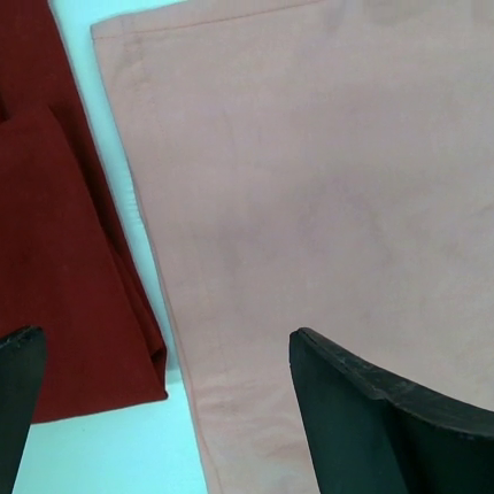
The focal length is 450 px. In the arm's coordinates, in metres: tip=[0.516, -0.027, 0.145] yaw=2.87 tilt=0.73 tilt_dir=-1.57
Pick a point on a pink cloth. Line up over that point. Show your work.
Pink cloth: pixel (338, 157)
Where the gripper would land: (222, 269)
Error right in the image ≈ 0.062 m
Error up in the image ≈ 0.063 m
Image right, in the arm's axes = (cos(yaw), sin(yaw)) = (cos(2.87), sin(2.87)) = (-0.963, 0.268)
Image up, in the arm's axes = (-sin(yaw), cos(yaw)) = (-0.268, -0.963)
Move = error right × image right + error up × image up = 0.062 × (-0.963, 0.268) + 0.063 × (-0.268, -0.963) = (-0.077, -0.044) m
Goal = tip + move = (0.516, -0.027) + (-0.077, -0.044) = (0.439, -0.071) m
Distance to move = √((-0.077)² + (-0.044)²) = 0.089 m
Already lined up (within 0.02 m)? 0.089 ≥ 0.02, so no
